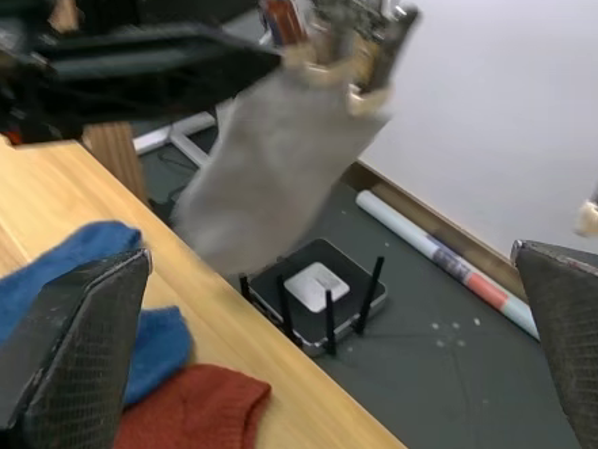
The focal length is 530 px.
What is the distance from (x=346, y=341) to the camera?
3.777 ft

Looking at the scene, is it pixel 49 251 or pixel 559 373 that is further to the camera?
pixel 49 251

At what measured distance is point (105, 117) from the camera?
0.163 m

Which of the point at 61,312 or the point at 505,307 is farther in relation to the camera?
the point at 505,307

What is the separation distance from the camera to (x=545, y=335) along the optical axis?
0.315 ft

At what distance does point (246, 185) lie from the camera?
283 mm

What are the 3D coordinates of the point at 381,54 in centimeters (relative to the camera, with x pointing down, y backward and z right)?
(-6.3, -19.5, 3.1)

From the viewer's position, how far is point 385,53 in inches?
7.67

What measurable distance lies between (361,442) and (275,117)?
193 mm

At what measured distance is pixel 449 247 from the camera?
1338 millimetres

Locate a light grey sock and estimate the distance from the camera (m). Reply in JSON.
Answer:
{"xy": [261, 159], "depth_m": 0.264}

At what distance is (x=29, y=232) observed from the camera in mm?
423

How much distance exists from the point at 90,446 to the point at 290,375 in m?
0.275

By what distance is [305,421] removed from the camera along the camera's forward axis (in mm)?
319

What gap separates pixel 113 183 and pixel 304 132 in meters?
0.277

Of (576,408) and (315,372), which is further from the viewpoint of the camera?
(315,372)

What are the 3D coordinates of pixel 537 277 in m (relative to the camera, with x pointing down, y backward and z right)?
(0.010, -0.100, 0.045)
